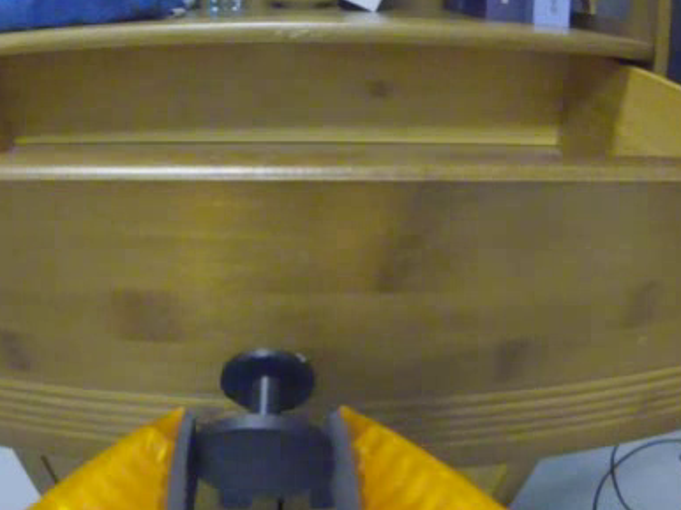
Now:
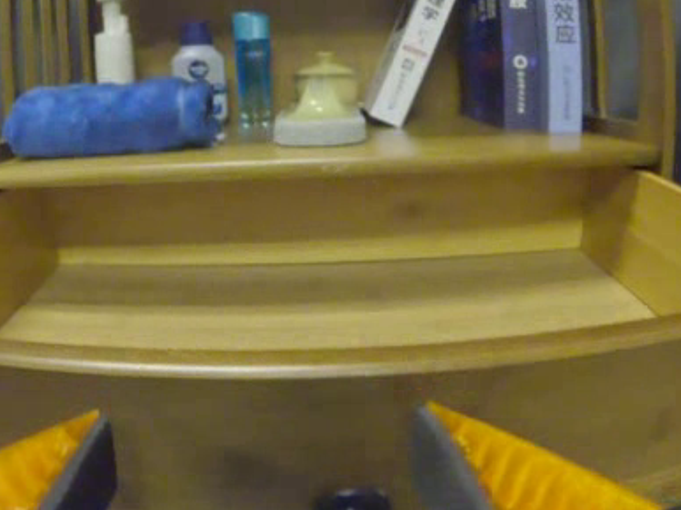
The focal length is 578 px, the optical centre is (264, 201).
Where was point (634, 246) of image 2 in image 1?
[618, 143]
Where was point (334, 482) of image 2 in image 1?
[249, 339]
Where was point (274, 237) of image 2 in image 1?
[232, 120]
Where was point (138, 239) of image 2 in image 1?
[89, 122]
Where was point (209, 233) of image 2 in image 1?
[163, 115]
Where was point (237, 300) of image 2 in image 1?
hidden
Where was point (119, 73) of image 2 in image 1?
out of view
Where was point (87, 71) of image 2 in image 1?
out of view
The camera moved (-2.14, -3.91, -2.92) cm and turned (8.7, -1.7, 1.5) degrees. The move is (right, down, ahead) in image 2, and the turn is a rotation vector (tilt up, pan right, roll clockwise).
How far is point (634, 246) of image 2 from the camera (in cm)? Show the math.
In image 1: (618, 143)
Lens distortion: too large to triangulate
Depth ≈ 37.4 cm
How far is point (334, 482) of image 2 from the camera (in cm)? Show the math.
In image 1: (249, 339)
Lens distortion: too large to triangulate
Depth ≈ 15.3 cm
